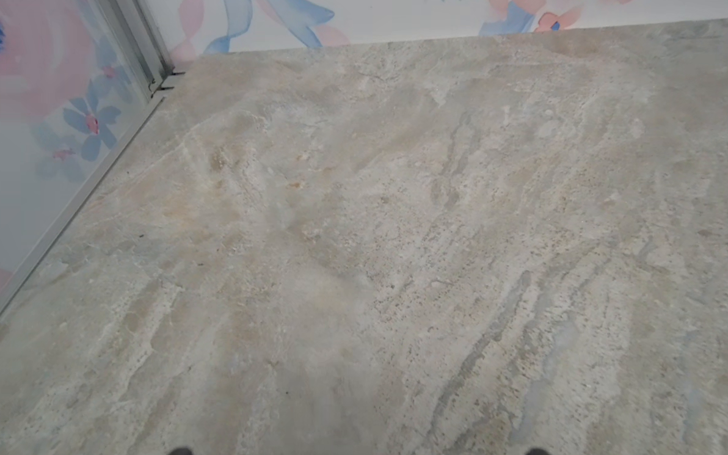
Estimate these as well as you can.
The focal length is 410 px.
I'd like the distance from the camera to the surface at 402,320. ~20.5 cm.
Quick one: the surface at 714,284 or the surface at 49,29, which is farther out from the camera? The surface at 49,29.
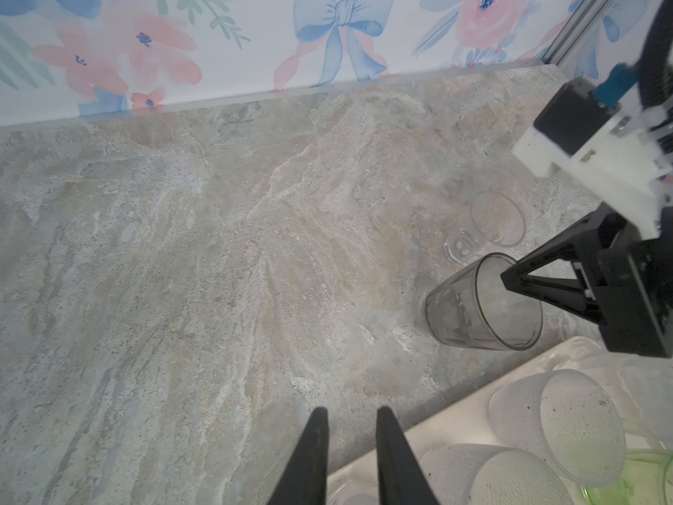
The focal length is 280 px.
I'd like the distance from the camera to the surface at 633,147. ~15.3 cm.
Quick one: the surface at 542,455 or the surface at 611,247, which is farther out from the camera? The surface at 542,455.
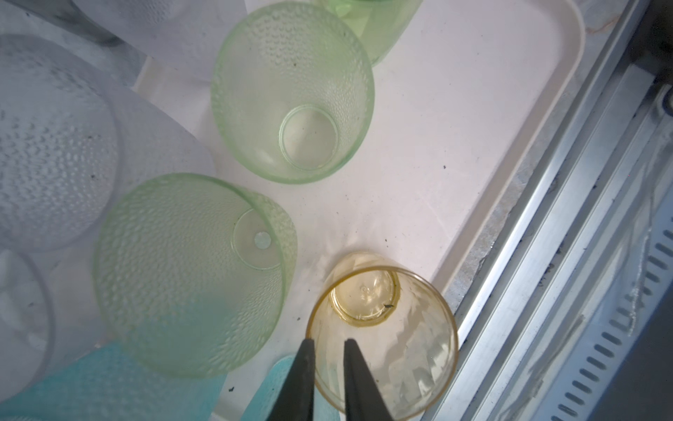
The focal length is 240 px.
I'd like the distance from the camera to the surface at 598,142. ~18.3 cm.
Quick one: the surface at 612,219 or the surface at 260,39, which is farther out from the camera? The surface at 612,219.
